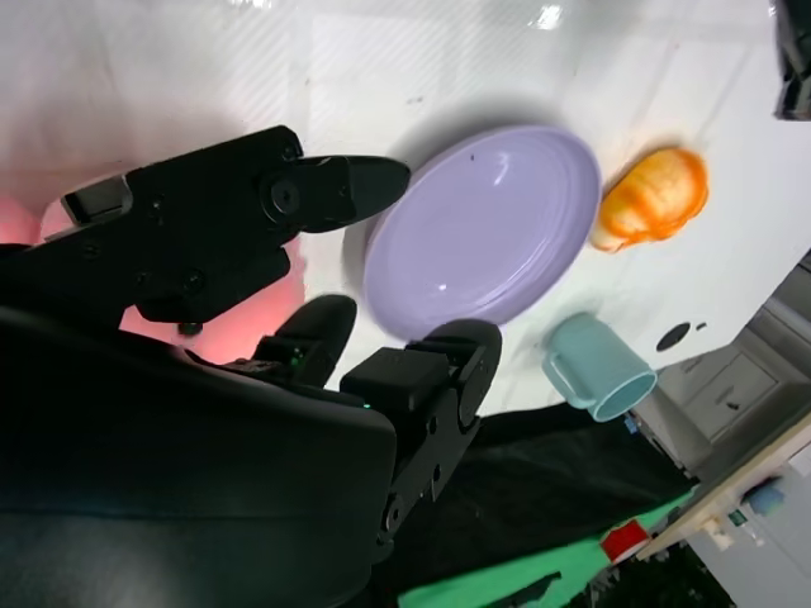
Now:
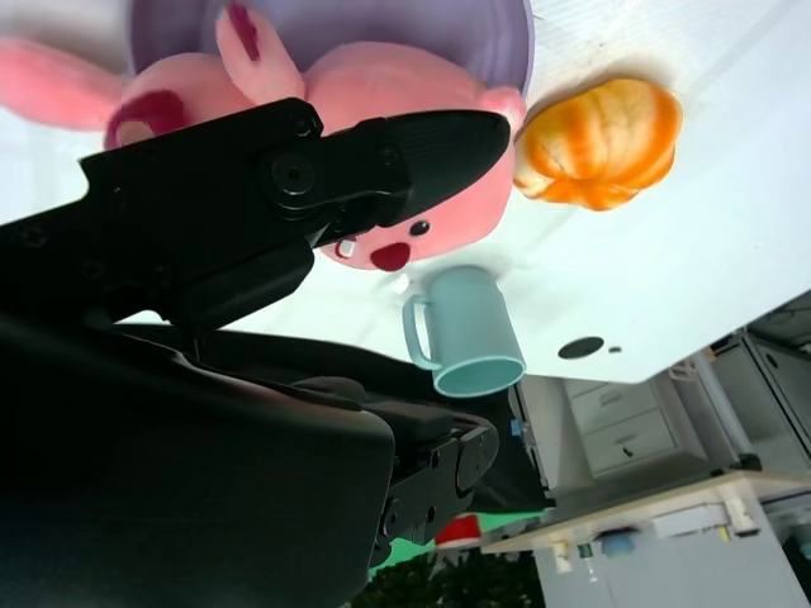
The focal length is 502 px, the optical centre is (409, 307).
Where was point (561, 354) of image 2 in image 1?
[659, 347]
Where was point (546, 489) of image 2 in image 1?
[684, 470]
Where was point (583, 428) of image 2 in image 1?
[679, 401]
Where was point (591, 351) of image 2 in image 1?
[682, 336]
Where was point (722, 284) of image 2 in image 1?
[769, 240]
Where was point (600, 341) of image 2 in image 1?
[687, 325]
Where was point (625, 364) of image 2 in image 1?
[713, 333]
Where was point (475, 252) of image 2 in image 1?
[574, 303]
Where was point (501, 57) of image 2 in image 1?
[575, 182]
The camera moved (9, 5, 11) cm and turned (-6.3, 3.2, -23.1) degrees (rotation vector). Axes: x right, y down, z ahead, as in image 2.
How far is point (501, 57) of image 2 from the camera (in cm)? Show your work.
In image 1: (575, 182)
Lens distortion: small
With the camera's turn undone = (575, 182) rotated by (6.3, -3.2, 23.1) degrees = (596, 197)
Shift in y = 197 − 57 = 140 px
Pixels from centre = 197 − 307 = -110 px
Depth = (focal length × move down − pixels from centre × move ahead) / shift = (502 × 5 − (-110) × 11) / 140 = (2510 − (-1210)) / 140 = 3720 / 140 = 26.6 cm
